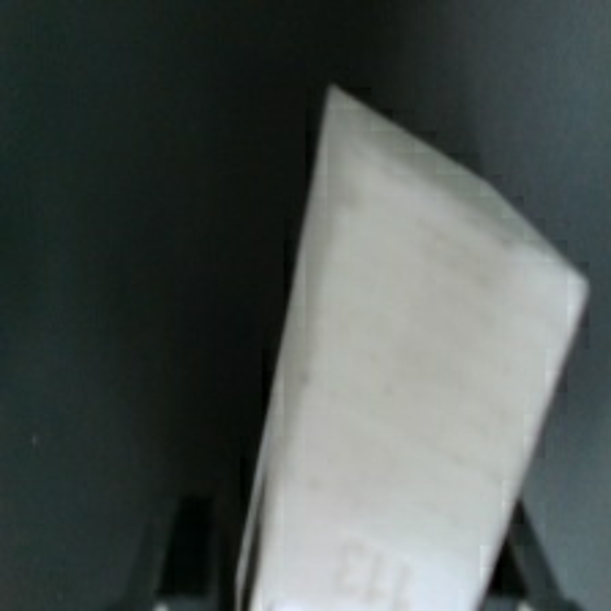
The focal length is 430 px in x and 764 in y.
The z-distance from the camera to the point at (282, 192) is 8.0cm.
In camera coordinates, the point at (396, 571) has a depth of 6.1cm.
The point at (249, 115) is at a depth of 7.7cm.
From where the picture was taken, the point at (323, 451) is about 5.7cm away.
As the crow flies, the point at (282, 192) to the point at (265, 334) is 1.7cm.
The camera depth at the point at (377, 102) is 7.7cm.
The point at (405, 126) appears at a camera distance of 7.9cm.
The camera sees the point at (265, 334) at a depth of 8.6cm.
